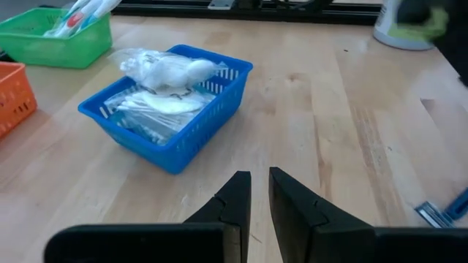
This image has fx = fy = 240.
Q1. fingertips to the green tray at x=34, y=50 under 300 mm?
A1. no

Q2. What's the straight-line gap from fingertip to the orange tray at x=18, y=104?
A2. Approximately 12.8 in.

